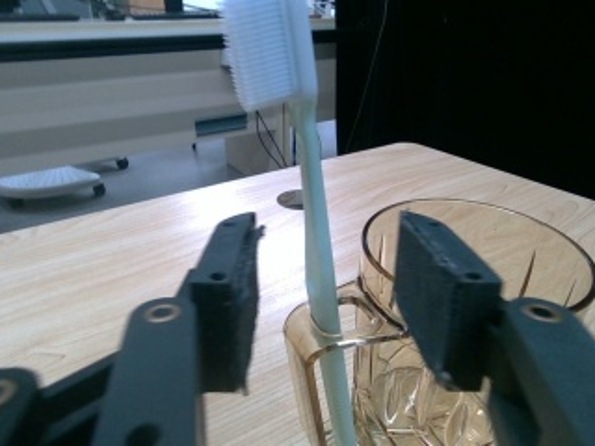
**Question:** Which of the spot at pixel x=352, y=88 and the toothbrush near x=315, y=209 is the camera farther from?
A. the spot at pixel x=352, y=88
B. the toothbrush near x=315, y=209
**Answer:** A

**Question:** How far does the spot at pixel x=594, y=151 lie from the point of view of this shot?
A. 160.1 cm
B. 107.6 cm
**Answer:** B

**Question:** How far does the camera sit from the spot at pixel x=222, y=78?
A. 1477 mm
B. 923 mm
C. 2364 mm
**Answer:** A

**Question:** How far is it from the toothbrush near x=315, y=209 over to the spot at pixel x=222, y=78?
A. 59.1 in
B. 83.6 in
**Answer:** A

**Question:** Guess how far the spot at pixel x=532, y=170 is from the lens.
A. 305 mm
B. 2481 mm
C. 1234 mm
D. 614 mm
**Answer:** C

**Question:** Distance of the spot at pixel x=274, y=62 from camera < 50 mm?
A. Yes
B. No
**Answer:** B

